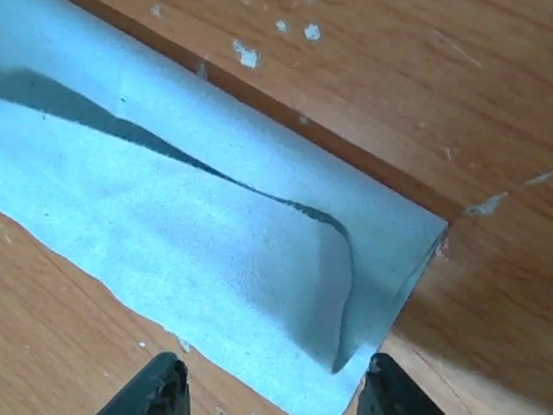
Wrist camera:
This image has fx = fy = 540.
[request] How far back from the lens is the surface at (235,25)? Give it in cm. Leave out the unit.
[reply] 11
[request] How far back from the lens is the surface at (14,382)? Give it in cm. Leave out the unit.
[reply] 18
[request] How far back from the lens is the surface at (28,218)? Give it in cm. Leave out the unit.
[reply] 16
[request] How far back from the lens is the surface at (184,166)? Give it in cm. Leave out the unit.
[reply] 12
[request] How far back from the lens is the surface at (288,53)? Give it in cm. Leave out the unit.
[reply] 10
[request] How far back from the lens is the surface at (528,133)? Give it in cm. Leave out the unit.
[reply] 9
